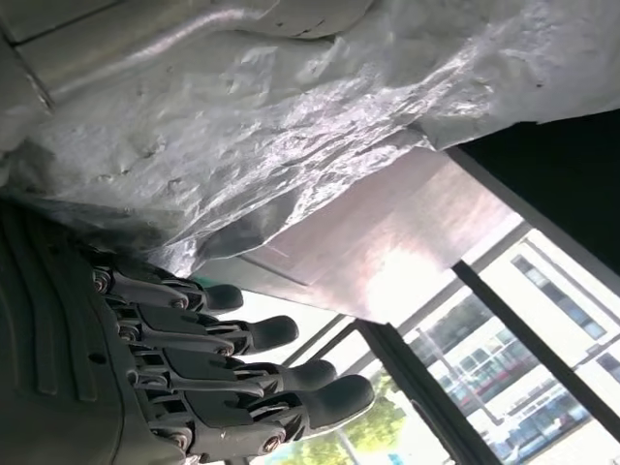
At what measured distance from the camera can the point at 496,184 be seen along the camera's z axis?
0.873ft

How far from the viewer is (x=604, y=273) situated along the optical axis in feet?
0.767

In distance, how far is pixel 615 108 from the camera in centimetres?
24.2

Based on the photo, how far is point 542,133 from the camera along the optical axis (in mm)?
258
